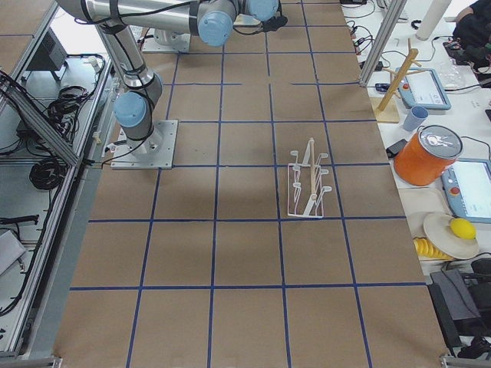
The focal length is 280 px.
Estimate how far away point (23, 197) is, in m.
1.847
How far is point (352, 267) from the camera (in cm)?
97.1
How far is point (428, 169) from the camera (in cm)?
110.2
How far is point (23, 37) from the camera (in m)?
1.562
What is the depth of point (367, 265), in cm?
97.5
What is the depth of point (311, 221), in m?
1.057
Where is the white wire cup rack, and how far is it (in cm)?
(304, 188), 111.8 cm
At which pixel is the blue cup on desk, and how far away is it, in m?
(416, 116), 1.302 m
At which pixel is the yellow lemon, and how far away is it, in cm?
(461, 228), 104.1 cm
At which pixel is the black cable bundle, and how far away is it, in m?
(47, 174), 1.969 m
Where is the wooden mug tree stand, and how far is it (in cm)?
(397, 78), 125.3 cm
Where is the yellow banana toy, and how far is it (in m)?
(424, 247), 1.042 m
